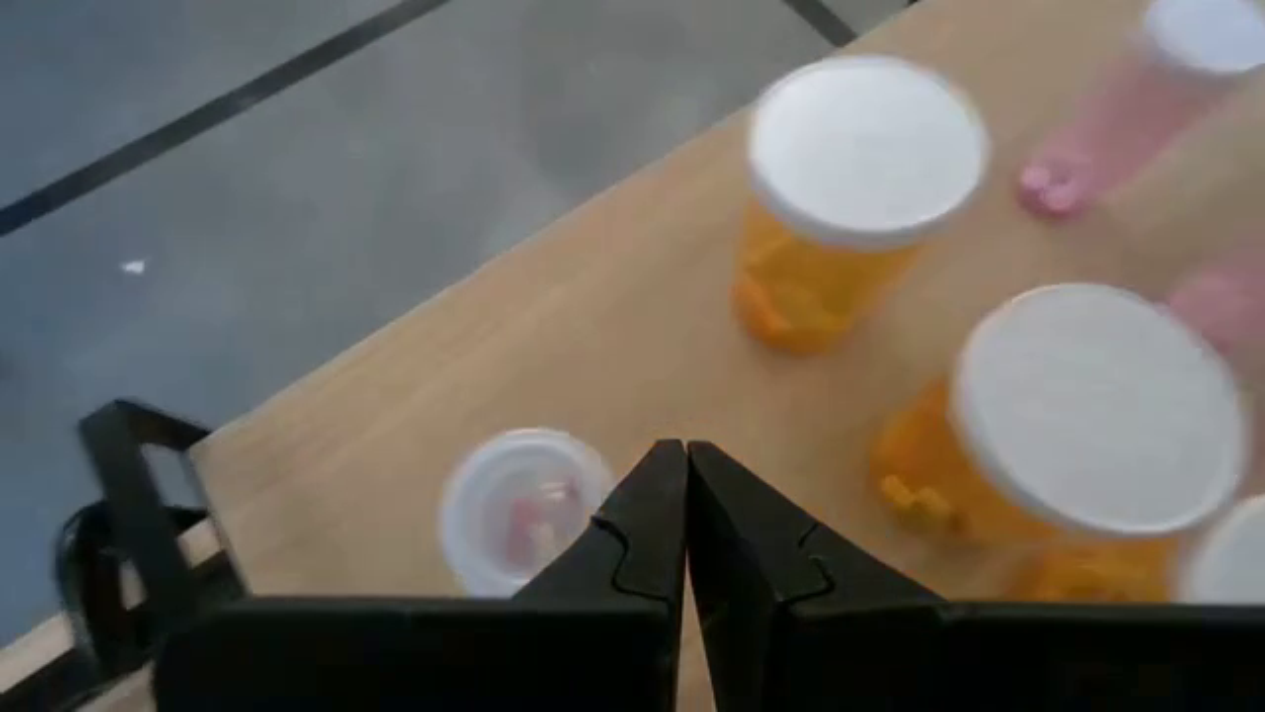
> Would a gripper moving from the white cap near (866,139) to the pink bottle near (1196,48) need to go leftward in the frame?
no
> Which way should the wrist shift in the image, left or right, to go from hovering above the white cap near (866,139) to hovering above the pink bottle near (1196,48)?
right
